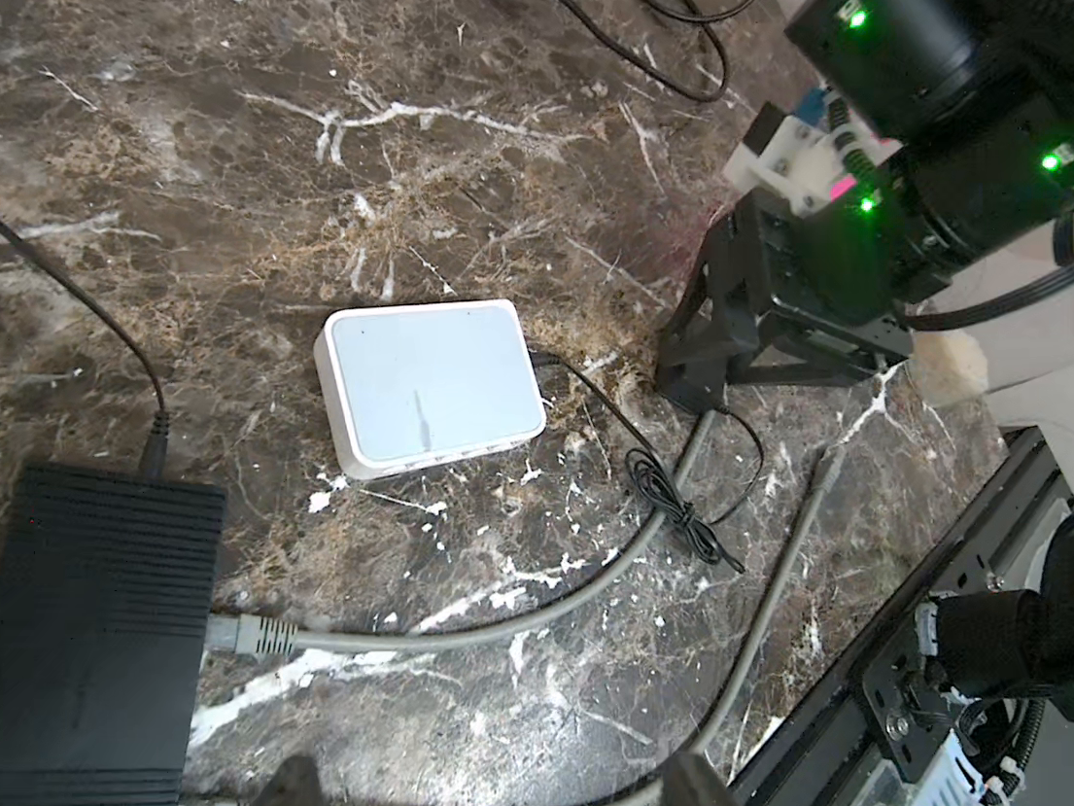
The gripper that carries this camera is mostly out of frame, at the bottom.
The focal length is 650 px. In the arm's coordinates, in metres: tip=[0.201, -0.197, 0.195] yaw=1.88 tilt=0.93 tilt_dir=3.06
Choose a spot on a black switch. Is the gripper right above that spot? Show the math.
Black switch: at (73, 697)
Going straight down, the gripper lands at: (253, 737)
Offset right in the picture ≈ -0.061 m
Offset up in the picture ≈ 0.013 m
Picture right, in the arm's axes = (cos(yaw), sin(yaw)) = (cos(1.88), sin(1.88)) = (-0.304, 0.953)
Picture up, in the arm's axes = (-sin(yaw), cos(yaw)) = (-0.953, -0.304)
Move = offset right · picture right + offset up · picture up = -0.061 · (-0.304, 0.953) + 0.013 · (-0.953, -0.304) = (0.006, -0.062) m
New position = tip + move = (0.201, -0.197) + (0.006, -0.062) = (0.207, -0.259) m
Distance to move = √(0.006² + (-0.062)²) = 0.062 m
Lined up (within 0.02 m)? 0.062 ≥ 0.02, so no
